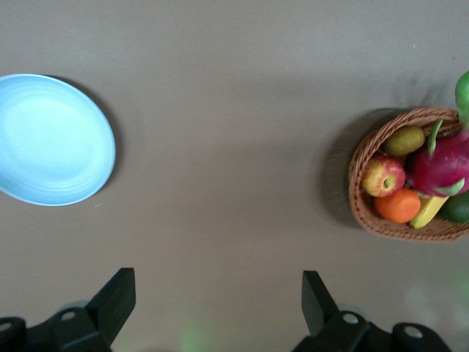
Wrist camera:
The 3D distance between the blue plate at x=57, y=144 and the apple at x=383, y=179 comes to 52.6 cm.
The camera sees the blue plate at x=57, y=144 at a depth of 43.5 cm.
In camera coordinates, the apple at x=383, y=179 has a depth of 47.3 cm.
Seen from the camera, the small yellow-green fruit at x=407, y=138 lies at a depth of 46.1 cm.
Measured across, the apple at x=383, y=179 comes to 7.2 cm.
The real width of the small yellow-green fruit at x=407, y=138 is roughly 4.3 cm.
